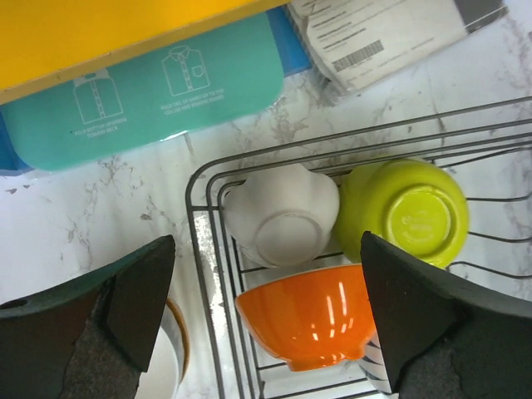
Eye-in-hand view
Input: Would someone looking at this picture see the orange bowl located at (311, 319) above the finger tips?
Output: No.
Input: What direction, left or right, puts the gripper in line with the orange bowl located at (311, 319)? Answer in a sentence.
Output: Compared with the jaws, the orange bowl located at (311, 319) is off to the right.
